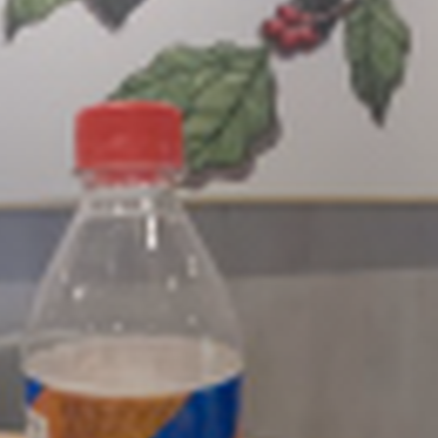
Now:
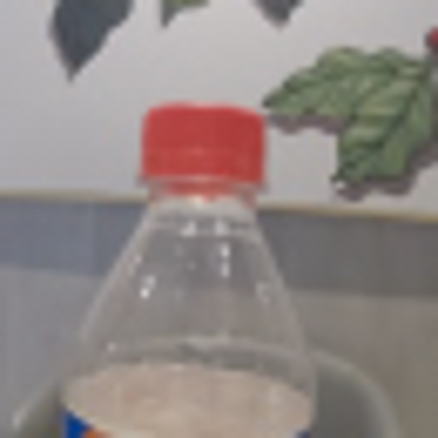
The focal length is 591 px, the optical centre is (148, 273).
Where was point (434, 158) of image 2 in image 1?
[272, 142]
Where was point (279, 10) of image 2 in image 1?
[115, 16]
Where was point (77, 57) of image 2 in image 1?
out of view
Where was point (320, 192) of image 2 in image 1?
hidden
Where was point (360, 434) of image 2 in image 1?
hidden
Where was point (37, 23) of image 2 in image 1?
out of view
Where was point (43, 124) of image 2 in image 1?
out of view
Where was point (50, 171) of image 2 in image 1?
out of view
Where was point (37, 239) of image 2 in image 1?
out of view
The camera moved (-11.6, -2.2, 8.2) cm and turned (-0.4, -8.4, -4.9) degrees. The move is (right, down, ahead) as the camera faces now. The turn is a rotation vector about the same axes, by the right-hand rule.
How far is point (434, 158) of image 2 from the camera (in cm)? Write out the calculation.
Same point in image 1: (272, 142)
Lens distortion: too large to triangulate
Depth by eye ≈ 107.9 cm
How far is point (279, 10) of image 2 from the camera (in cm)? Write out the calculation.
Same point in image 1: (115, 16)
Lens distortion: too large to triangulate
Depth by eye ≈ 110.4 cm
